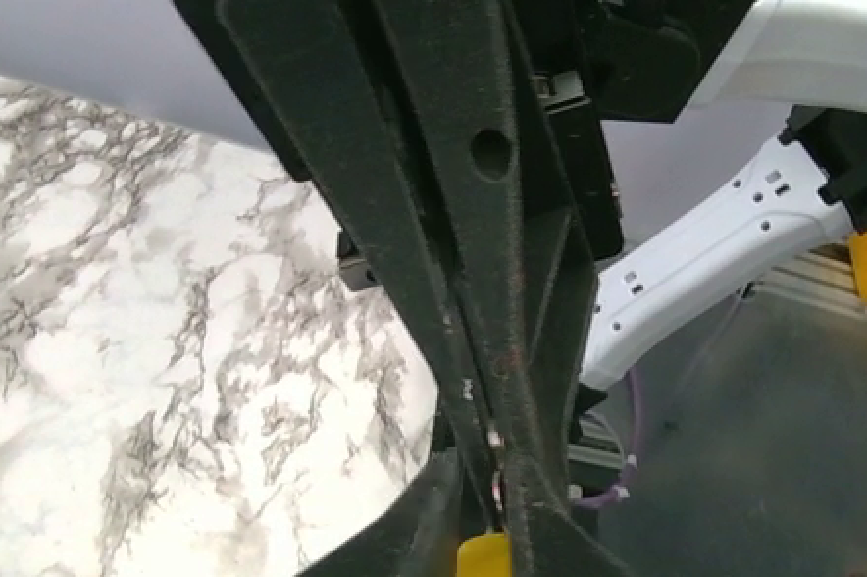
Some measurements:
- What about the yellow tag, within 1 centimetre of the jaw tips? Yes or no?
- No.
